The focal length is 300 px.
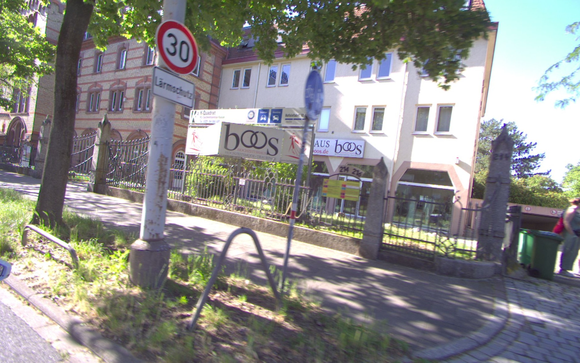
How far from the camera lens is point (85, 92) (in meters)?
25.5

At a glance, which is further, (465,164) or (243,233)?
(465,164)

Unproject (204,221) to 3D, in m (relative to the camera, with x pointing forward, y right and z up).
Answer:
(8.50, -2.46, -0.87)

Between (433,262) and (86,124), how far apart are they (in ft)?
93.4

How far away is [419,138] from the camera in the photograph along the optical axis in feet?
52.9

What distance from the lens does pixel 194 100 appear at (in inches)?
151

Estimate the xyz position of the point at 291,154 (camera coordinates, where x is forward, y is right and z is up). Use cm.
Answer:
(923, -1, 104)

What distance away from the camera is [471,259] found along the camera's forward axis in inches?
248

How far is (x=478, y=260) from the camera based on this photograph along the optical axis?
5.65 meters

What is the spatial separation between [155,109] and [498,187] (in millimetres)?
20266

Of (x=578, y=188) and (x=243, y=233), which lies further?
(x=578, y=188)

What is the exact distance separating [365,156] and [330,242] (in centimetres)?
1176

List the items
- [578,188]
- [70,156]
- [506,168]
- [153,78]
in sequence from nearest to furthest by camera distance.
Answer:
1. [153,78]
2. [70,156]
3. [506,168]
4. [578,188]

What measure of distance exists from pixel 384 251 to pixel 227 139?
579 cm

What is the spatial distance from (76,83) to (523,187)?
3312cm

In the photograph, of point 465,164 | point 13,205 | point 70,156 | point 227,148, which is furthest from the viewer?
point 465,164

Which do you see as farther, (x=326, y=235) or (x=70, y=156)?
(x=326, y=235)

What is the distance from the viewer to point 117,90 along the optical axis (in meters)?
22.9

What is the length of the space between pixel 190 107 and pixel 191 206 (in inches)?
233

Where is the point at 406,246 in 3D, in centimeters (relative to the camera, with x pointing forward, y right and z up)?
(667, 258, -123)

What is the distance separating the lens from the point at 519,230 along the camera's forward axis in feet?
21.1

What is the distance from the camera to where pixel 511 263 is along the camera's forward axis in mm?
5925

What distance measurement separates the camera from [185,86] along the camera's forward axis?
3.68 m
